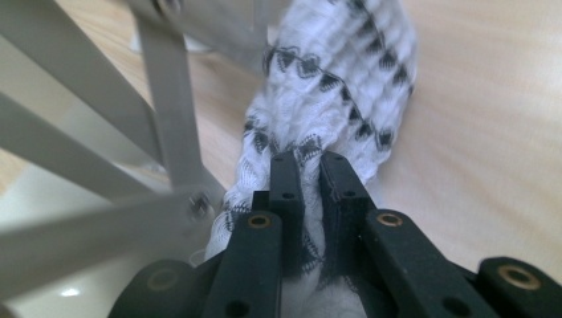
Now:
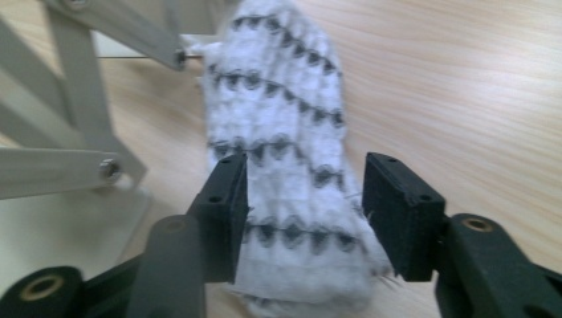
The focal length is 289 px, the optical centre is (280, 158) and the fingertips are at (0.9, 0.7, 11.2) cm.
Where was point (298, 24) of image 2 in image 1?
[388, 11]
